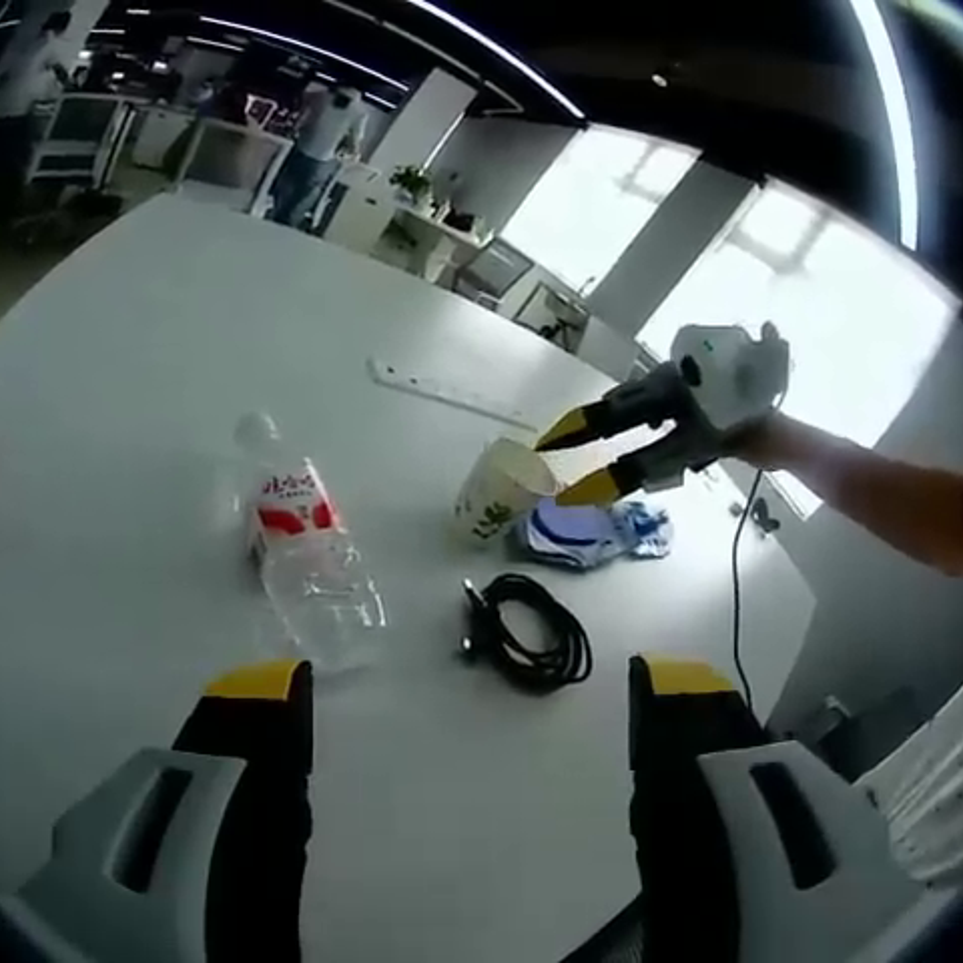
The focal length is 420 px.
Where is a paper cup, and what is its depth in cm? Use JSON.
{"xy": [510, 486], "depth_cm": 33.0}
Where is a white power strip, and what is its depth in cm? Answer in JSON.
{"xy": [386, 372], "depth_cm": 51.6}
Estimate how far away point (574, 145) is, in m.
3.47
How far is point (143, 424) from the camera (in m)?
0.24
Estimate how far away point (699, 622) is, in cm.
51.8
